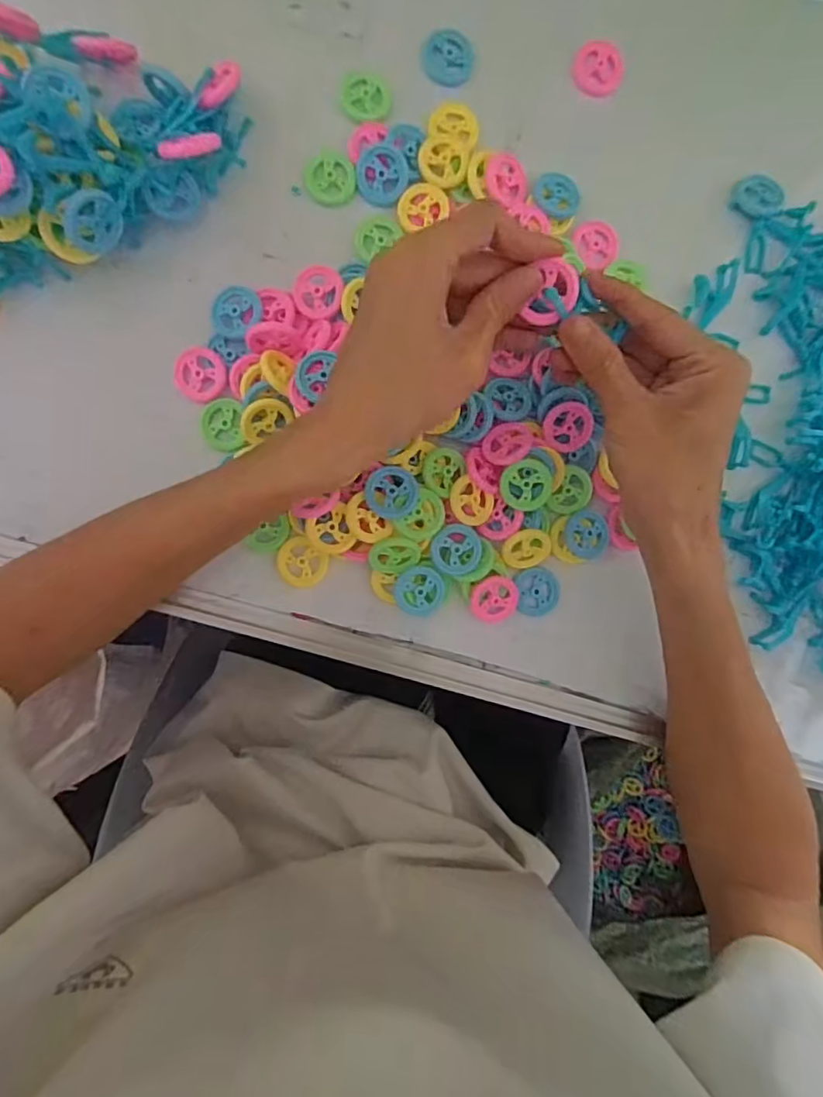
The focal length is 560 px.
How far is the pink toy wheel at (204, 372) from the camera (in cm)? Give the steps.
Edges: (200, 347), (200, 404)
Real size ≈ 3.2 cm
Size in the image = 404 − 347 = 57 px
Distance from the camera = focal length × real size ÷ size in the image = 560 × 3.2 ÷ 57 = 31.4 cm
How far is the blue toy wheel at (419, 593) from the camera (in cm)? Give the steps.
Edges: (393, 589), (446, 589)
Real size ≈ 3.2 cm
Size in the image = 446 − 393 = 53 px
Distance from the camera = focal length × real size ÷ size in the image = 560 × 3.2 ÷ 53 = 33.8 cm
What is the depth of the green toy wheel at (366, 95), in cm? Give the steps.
Edges: (341, 98), (391, 98)
Real size ≈ 2.9 cm
Size in the image = 391 − 341 = 50 px
Distance from the camera = focal length × real size ÷ size in the image = 560 × 2.9 ÷ 50 = 32.5 cm
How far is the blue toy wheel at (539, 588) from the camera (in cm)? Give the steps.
Edges: (537, 567), (537, 617)
Real size ≈ 3.1 cm
Size in the image = 617 − 567 = 50 px
Distance from the camera = focal length × real size ÷ size in the image = 560 × 3.1 ÷ 50 = 34.7 cm
